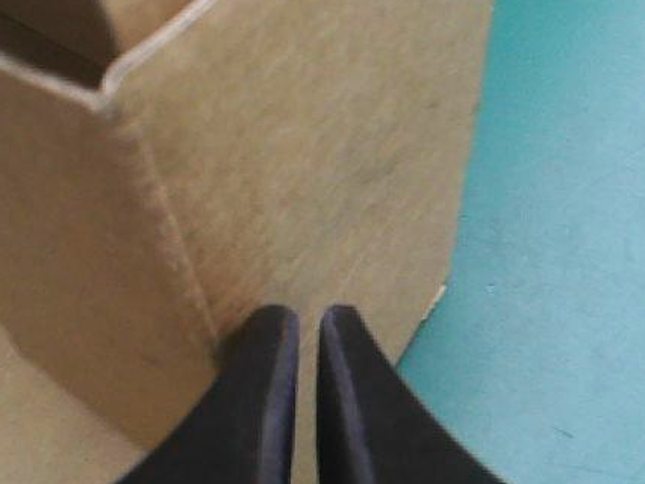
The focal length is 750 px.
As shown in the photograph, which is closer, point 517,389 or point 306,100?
point 306,100

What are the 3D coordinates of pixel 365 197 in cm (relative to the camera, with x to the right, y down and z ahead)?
(0.9, -0.9, 15.0)

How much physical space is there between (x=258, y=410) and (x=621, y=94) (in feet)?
0.793

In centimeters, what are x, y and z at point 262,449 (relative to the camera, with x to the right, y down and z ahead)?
(-0.6, 2.2, 8.1)

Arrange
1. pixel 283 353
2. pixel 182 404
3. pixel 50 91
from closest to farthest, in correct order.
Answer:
pixel 50 91 → pixel 283 353 → pixel 182 404

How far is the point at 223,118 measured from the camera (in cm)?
9.3

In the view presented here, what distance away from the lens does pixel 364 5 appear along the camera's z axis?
0.110 metres

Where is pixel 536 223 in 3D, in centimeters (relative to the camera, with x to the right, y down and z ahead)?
(7.5, -0.7, 26.5)

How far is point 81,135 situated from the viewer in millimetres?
85

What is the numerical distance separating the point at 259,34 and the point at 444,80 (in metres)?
0.075

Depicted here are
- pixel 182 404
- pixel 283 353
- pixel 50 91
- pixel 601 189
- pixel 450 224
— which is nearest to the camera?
pixel 50 91

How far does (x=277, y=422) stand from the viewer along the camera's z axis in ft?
0.293

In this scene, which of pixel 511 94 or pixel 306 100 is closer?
pixel 306 100

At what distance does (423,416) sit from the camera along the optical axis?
0.292ft

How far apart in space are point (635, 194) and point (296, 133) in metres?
0.192

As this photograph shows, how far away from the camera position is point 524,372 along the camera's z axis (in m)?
0.244

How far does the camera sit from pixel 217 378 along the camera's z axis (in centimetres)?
9.5

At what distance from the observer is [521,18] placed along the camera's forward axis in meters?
0.305

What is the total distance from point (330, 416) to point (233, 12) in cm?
5.1

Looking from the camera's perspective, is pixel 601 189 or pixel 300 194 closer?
pixel 300 194

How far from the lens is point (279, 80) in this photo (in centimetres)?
10.0

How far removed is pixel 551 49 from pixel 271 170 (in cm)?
22.2

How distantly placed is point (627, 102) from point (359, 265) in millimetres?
168
